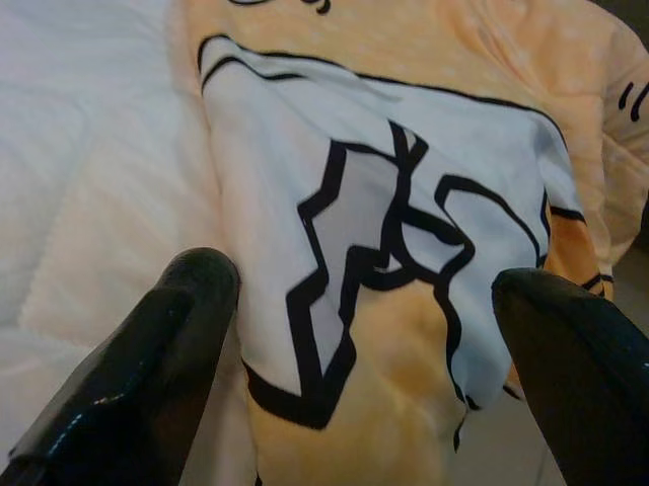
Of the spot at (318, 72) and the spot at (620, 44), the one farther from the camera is the spot at (620, 44).
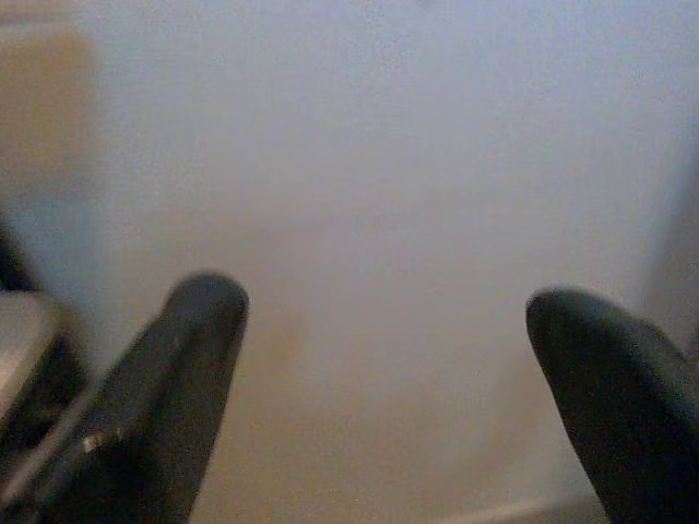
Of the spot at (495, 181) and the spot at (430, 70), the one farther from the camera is the spot at (495, 181).
